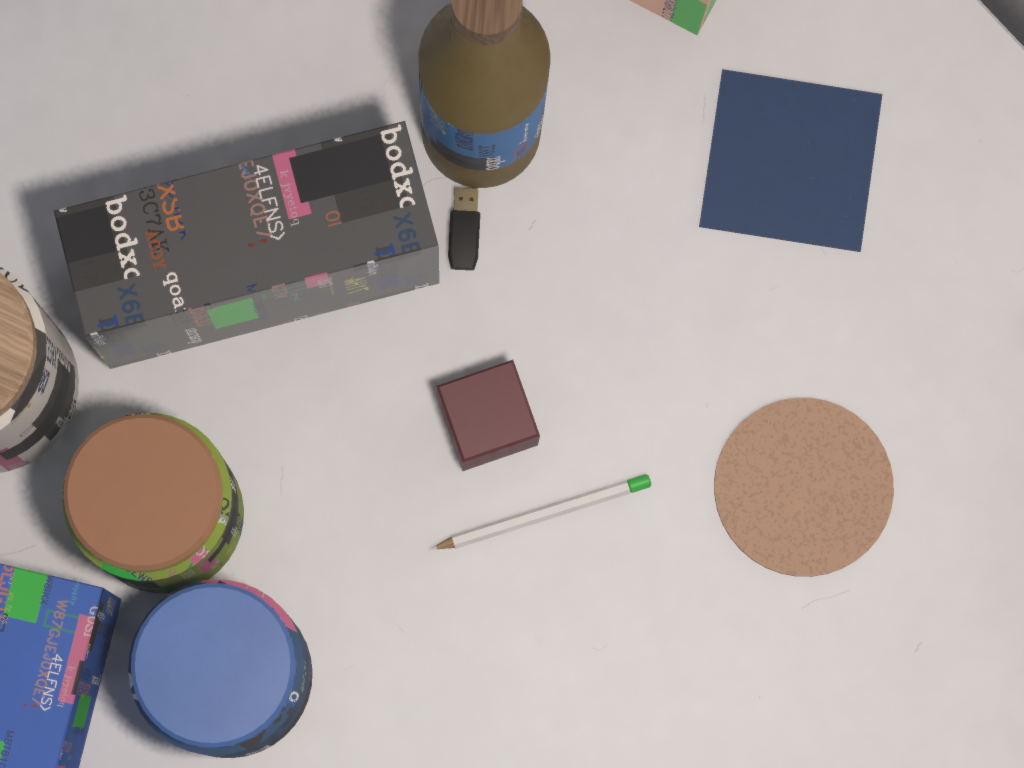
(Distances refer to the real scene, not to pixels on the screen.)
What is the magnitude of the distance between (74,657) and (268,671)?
0.096m

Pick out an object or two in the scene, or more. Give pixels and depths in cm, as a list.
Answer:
- box (250, 245): 130.4 cm
- plug (464, 230): 139.8 cm

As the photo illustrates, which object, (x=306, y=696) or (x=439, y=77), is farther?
(x=306, y=696)

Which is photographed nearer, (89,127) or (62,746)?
(62,746)

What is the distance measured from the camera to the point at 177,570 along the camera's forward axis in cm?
129.2

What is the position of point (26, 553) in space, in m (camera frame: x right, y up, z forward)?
(-0.237, -0.083, 1.379)

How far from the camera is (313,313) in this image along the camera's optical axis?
1392mm

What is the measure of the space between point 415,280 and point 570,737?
0.771 feet

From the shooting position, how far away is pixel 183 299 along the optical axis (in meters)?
1.300

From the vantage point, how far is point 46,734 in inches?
50.81

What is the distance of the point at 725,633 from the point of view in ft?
4.531

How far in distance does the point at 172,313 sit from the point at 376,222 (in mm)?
103

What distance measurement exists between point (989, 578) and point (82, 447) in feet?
1.470

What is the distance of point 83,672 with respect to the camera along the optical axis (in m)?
1.303

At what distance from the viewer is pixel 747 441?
4.564 feet

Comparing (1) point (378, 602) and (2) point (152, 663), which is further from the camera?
(1) point (378, 602)

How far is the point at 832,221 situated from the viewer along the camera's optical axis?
4.626 ft

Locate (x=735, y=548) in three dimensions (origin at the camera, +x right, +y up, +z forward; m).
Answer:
(0.110, -0.081, 1.387)
